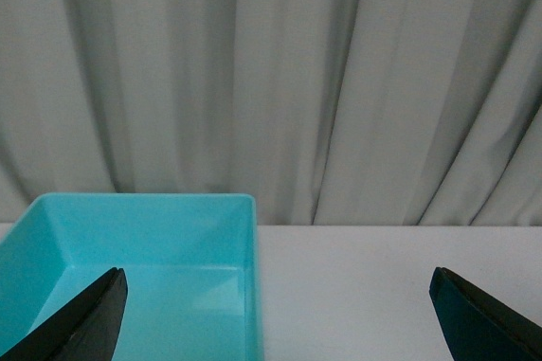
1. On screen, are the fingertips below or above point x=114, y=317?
above
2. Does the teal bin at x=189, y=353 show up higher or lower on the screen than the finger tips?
lower
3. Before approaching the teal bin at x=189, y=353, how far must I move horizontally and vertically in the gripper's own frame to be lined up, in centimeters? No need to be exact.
6 left, 25 down
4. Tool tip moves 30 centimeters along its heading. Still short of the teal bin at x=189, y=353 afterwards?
no
